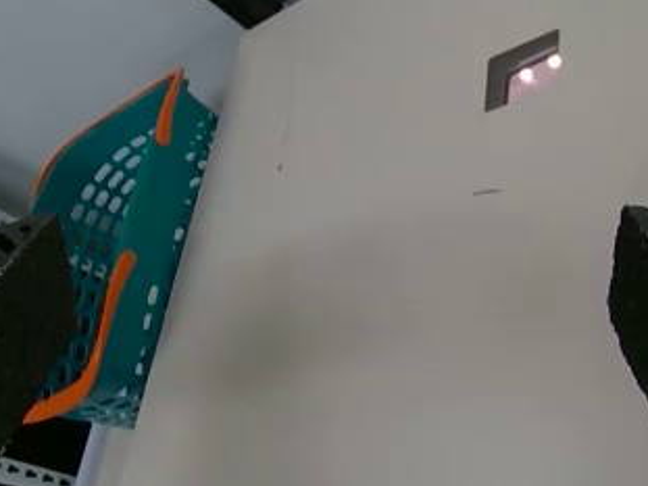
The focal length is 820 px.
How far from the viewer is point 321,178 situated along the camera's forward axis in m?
0.711

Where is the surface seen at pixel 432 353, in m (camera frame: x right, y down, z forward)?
(0.071, 0.072, 0.531)

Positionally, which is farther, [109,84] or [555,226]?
[109,84]

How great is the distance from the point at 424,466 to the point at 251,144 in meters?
0.425

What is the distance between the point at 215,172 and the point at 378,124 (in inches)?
9.30

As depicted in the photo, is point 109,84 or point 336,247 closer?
point 336,247

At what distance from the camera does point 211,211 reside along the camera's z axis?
830 mm

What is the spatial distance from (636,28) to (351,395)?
1.024 ft

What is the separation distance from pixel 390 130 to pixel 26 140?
2.924 feet

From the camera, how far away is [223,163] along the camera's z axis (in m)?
0.854

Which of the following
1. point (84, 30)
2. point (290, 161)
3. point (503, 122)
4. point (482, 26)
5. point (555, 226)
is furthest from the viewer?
point (84, 30)

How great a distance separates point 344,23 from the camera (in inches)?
31.29

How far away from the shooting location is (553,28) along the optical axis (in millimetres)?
578

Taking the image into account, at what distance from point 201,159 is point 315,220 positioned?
0.239 metres

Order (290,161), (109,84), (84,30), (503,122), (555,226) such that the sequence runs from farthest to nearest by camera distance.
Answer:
1. (109,84)
2. (84,30)
3. (290,161)
4. (503,122)
5. (555,226)

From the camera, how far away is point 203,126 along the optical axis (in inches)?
35.45

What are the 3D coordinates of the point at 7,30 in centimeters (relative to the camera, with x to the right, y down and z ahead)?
(-42.0, -28.3, 112.2)

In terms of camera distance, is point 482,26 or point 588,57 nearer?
point 588,57

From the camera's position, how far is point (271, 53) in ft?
2.883

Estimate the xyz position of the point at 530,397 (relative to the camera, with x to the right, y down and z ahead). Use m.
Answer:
(0.119, 0.089, 0.462)

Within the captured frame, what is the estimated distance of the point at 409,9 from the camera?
724mm

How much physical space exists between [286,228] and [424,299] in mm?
196

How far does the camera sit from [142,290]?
2.625 feet
